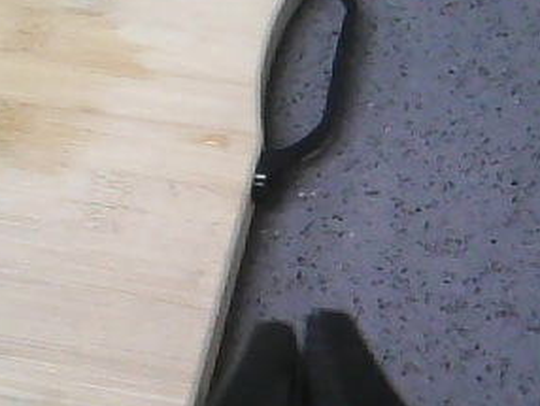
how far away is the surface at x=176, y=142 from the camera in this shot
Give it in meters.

It's about 0.292 meters away.

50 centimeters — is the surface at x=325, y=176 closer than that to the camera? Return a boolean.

True

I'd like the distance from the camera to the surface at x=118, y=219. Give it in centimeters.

Maybe 28.0 centimeters.

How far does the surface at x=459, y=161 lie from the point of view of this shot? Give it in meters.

Its depth is about 0.304 meters.

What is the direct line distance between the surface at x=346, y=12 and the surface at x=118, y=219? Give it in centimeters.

Roughly 11.1 centimeters in a straight line.

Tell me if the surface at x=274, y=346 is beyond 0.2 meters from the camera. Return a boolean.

False

